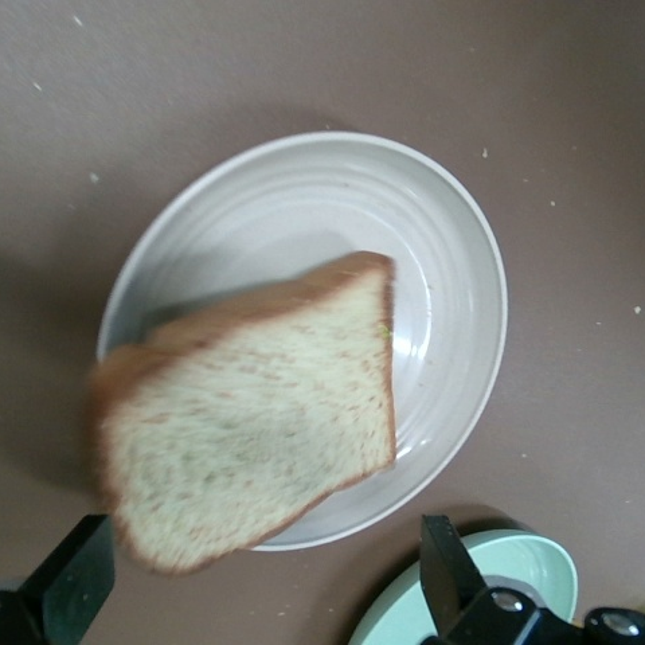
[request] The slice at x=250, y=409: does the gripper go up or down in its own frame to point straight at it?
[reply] up
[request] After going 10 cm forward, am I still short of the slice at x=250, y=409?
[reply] no
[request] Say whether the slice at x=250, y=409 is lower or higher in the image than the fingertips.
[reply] higher
